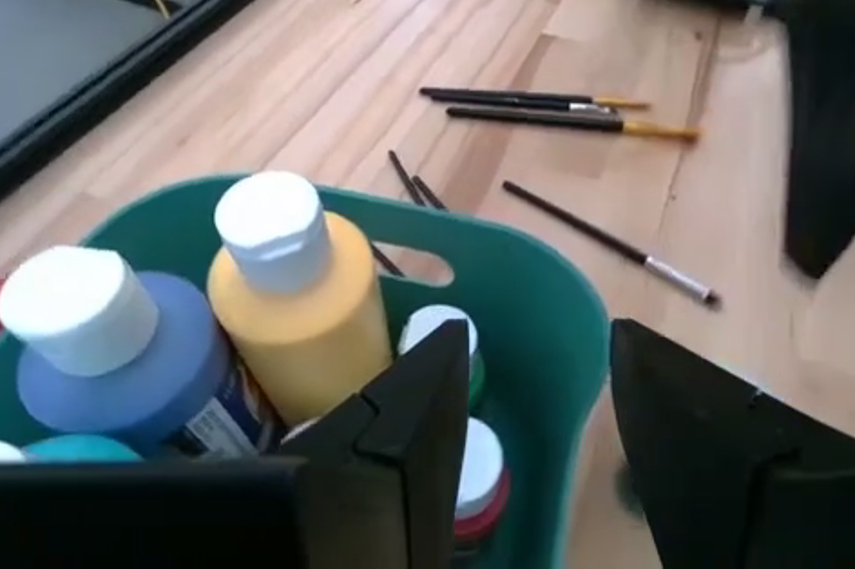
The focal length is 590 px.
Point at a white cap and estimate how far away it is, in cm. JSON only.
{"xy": [75, 303], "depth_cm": 13.5}
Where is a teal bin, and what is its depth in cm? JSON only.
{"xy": [529, 299], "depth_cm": 22.3}
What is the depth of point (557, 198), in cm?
38.6
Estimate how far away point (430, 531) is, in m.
0.074
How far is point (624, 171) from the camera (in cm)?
40.4
